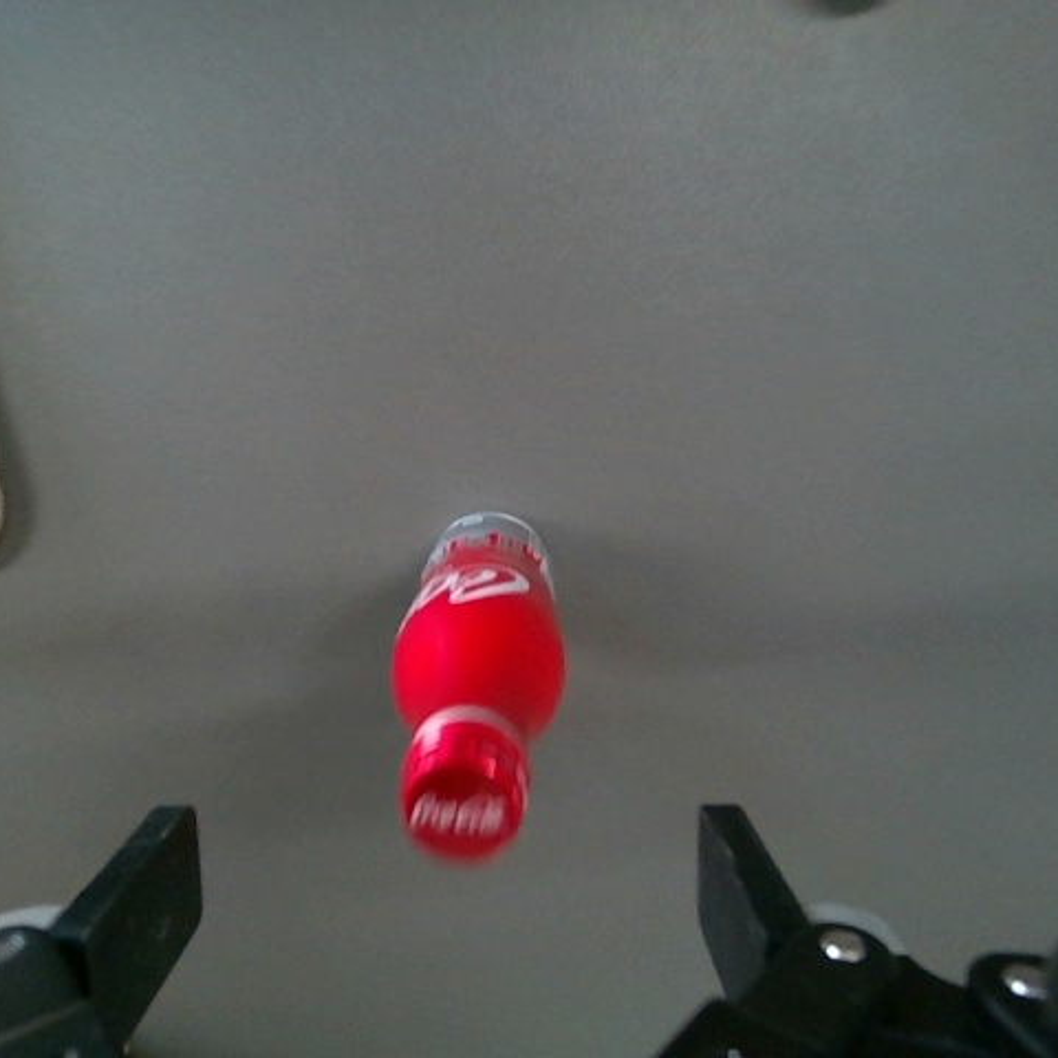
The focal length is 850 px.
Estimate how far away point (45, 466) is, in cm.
33.3
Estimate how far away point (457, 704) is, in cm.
20.1
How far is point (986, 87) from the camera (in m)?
0.304
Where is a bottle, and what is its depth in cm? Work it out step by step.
Location: (479, 655)
Edges: (395, 687), (560, 687)
Apparent span = 560 - 395 = 165 px
Physical span ~ 4.5 cm
Distance from the camera = focal length * physical span / apparent span = 850 * 4.5 / 165 = 23.2 cm
